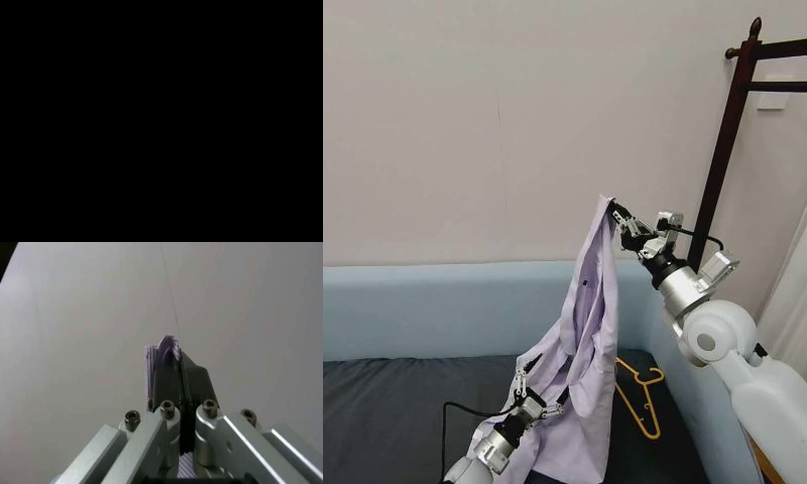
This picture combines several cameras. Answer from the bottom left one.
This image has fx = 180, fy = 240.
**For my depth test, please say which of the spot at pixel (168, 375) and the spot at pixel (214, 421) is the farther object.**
spot at pixel (168, 375)

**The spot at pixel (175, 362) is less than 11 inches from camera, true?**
Yes

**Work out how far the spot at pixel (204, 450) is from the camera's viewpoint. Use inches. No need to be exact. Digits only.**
4

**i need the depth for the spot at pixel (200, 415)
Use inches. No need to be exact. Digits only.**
4

